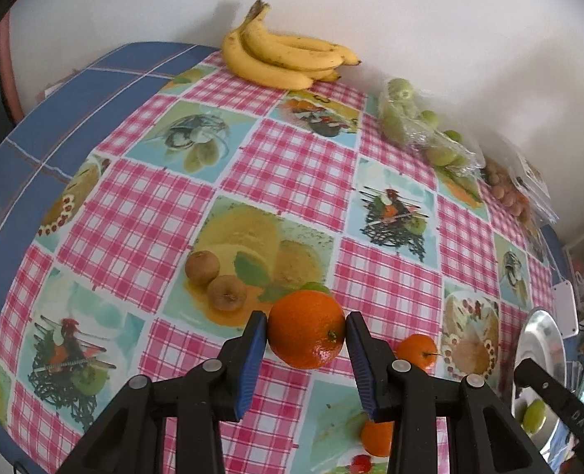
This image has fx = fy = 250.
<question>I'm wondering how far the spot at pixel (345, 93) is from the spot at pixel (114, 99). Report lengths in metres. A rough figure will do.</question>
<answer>0.37 metres.</answer>
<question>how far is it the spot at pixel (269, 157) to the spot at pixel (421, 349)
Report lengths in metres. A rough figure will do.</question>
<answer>0.23 metres.</answer>
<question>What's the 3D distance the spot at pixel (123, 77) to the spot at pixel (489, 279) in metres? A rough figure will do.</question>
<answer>0.64 metres.</answer>
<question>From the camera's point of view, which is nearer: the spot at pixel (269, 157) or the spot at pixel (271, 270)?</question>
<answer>The spot at pixel (271, 270).</answer>
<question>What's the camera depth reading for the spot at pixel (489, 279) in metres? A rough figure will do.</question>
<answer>0.26 metres.</answer>
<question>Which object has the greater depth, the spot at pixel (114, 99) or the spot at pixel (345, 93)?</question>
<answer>The spot at pixel (345, 93).</answer>
